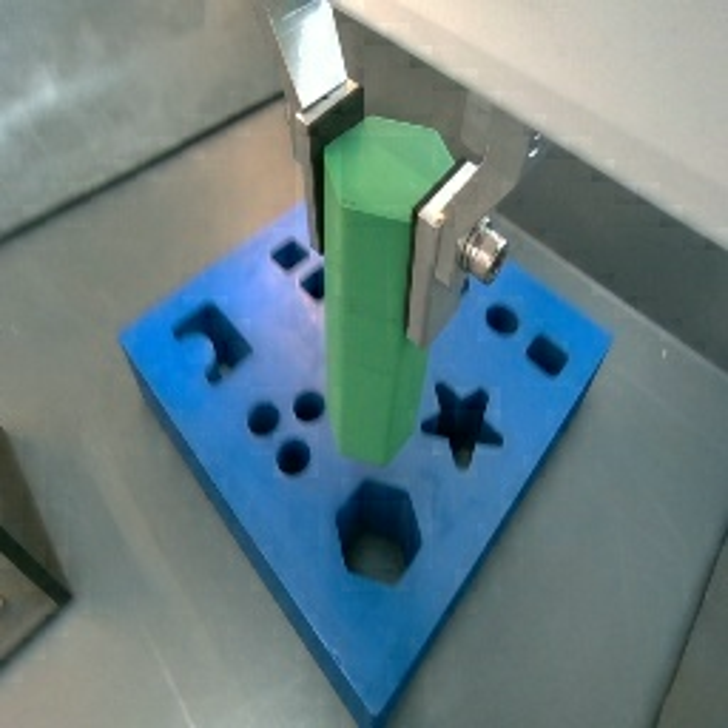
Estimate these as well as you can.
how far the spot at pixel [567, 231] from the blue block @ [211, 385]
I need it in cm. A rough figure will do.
32
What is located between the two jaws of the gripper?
A green hexagonal prism is between the jaws.
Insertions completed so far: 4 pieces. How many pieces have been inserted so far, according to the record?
4 pieces.
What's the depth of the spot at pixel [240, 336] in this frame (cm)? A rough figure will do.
29
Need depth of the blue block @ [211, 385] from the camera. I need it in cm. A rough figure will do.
27
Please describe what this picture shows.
A metal gripper holds a green prism above a blue board with variously shaped holes, which rests on a grey surface.
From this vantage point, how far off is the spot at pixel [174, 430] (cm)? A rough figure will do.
26
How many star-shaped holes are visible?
One star-shaped hole.
